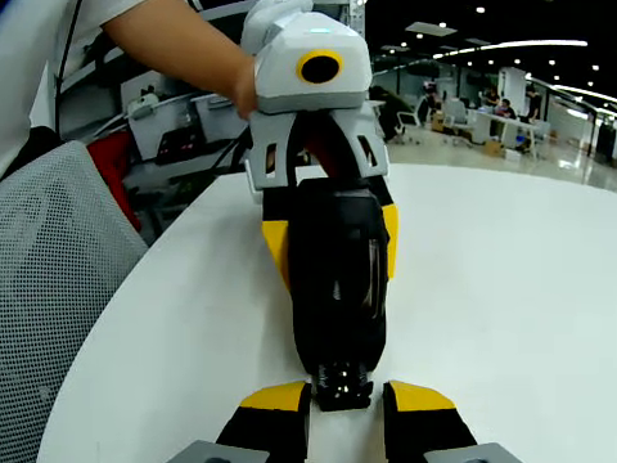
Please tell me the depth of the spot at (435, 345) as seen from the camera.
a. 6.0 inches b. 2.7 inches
a.
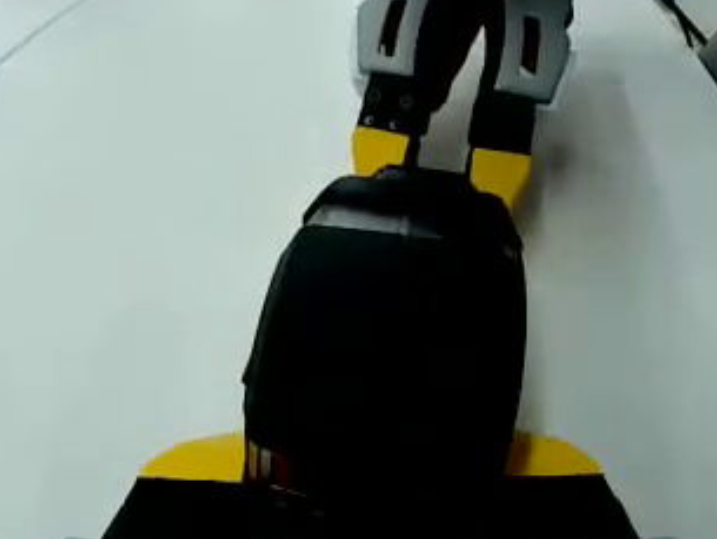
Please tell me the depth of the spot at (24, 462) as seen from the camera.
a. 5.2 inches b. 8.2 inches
a.
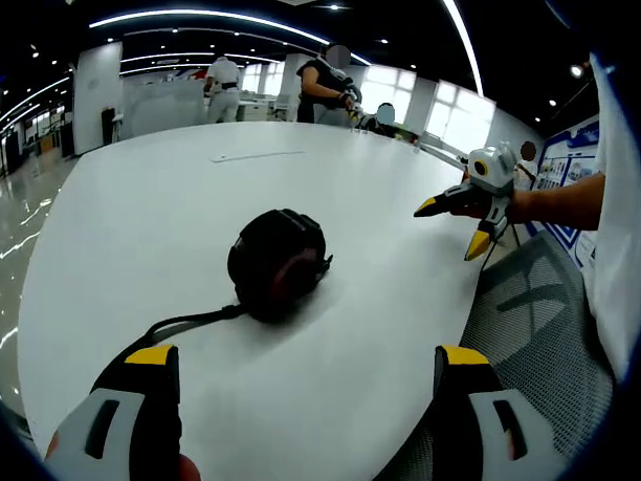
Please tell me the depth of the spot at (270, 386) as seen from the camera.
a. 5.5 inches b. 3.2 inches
a.
